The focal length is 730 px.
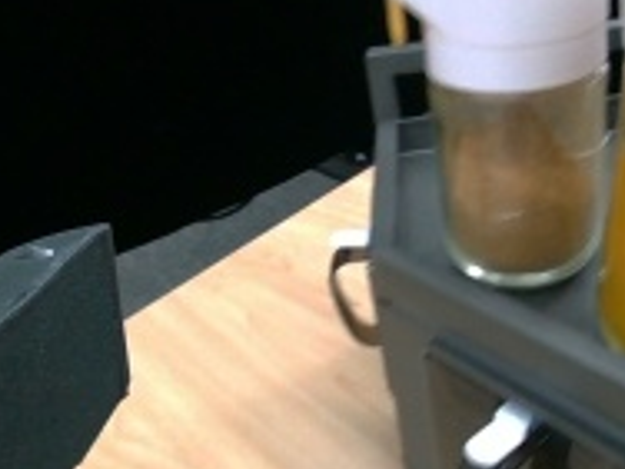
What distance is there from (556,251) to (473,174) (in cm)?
4.0

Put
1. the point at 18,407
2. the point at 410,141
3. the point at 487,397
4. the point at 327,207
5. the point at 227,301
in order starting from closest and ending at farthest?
the point at 18,407, the point at 487,397, the point at 410,141, the point at 227,301, the point at 327,207

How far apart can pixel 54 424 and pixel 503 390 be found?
0.16m

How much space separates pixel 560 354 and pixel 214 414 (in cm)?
26.6

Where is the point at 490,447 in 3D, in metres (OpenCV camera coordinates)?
(0.052, 0.062, 0.208)

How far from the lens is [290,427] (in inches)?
15.72

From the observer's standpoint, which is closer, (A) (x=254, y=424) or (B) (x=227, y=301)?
(A) (x=254, y=424)

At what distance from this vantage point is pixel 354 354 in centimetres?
43.7

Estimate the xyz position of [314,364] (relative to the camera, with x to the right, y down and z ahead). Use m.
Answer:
(0.003, 0.077, 0.439)

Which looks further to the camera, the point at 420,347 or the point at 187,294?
the point at 187,294

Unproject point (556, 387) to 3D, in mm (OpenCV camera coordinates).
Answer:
(71, 44, 204)

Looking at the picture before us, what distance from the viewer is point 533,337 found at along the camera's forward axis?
201 millimetres

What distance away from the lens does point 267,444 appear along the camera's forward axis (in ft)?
1.29

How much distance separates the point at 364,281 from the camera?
490 millimetres

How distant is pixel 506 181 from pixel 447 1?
0.198 ft

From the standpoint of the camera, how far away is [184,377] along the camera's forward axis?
0.46 metres

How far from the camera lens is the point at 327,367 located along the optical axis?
434 mm

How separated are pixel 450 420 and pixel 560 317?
0.06 m

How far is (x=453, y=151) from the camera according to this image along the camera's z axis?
0.24 meters

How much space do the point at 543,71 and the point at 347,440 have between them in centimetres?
23.7

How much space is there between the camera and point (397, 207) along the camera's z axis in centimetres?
29.6

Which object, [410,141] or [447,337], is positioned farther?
[410,141]

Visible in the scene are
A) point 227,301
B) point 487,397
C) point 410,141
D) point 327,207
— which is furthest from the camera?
point 327,207
